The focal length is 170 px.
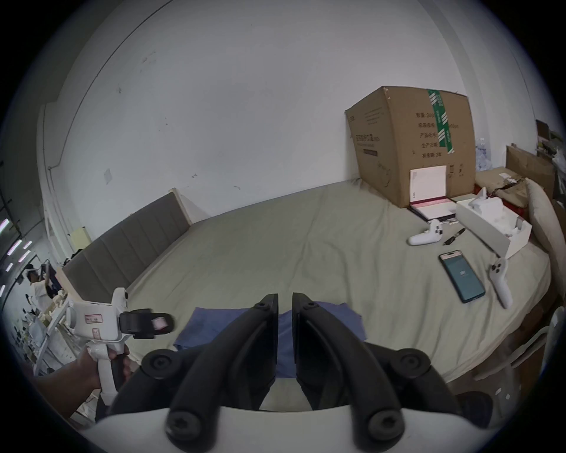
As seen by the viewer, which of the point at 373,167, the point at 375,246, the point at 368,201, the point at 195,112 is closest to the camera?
the point at 375,246

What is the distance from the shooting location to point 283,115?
973 millimetres

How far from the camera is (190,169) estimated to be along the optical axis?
1.206 meters

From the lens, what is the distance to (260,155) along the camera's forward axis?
111.9 centimetres

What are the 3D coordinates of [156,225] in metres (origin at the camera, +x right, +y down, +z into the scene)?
(-0.948, -0.013, 1.031)

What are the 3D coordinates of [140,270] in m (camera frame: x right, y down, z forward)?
(-0.926, 0.282, 0.803)

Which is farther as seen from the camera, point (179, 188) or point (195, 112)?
point (179, 188)

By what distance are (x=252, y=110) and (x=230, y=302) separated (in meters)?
1.154

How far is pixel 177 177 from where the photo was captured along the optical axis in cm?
124.8

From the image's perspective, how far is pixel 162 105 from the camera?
0.938m

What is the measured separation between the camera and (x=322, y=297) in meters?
0.360

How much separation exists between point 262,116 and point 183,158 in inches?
29.18

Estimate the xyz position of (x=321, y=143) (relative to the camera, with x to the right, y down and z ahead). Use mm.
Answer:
(264, -571, 1039)

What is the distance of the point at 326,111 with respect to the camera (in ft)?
3.044

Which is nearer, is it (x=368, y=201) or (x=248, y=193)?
(x=368, y=201)

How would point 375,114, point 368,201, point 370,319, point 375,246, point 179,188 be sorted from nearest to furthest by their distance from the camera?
point 370,319 < point 375,246 < point 375,114 < point 368,201 < point 179,188

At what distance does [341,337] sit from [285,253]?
0.508 meters

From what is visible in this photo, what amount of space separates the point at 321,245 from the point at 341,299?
0.225 meters

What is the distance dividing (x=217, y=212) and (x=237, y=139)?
0.622 m

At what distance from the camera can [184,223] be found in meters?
1.330

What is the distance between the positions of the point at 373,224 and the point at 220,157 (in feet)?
3.680

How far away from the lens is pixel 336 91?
84.7 cm

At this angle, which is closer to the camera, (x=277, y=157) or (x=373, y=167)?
(x=373, y=167)
